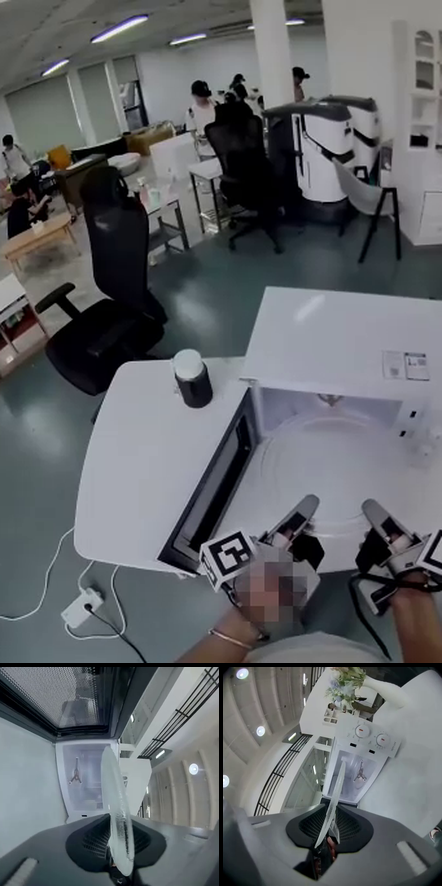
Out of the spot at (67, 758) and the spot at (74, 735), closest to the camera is the spot at (74, 735).
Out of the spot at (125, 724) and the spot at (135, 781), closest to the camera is the spot at (125, 724).
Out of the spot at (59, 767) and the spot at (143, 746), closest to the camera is the spot at (59, 767).
